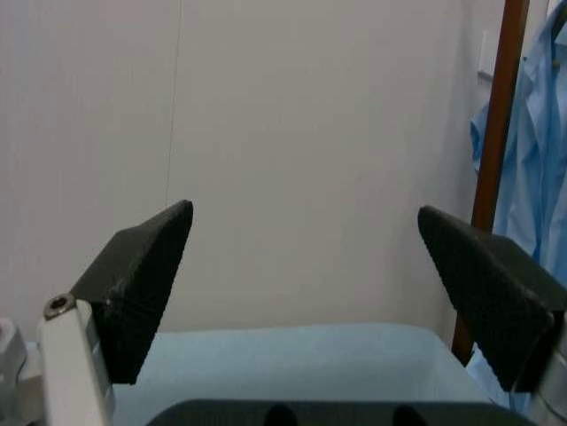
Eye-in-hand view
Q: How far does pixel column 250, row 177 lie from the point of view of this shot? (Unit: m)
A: 0.572
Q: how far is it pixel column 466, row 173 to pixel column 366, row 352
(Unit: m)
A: 0.505
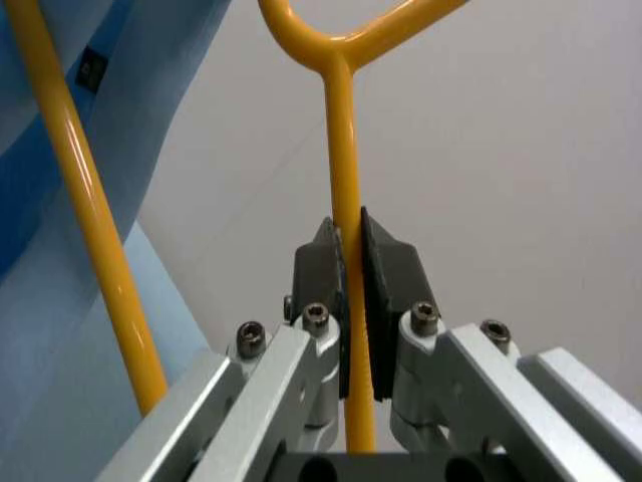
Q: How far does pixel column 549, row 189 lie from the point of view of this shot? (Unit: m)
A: 0.590
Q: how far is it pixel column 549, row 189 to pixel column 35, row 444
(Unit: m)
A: 0.910
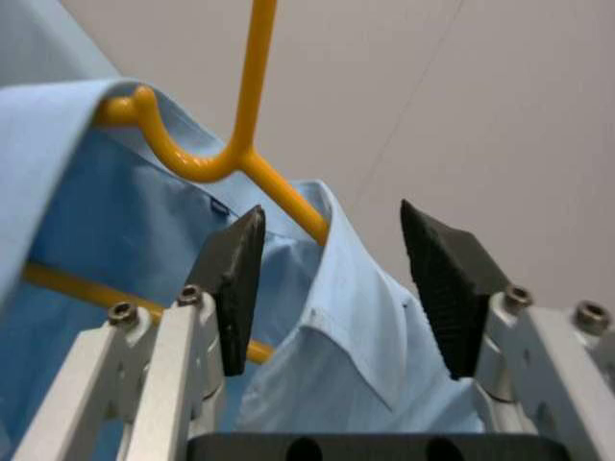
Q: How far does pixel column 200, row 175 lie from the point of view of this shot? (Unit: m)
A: 0.147
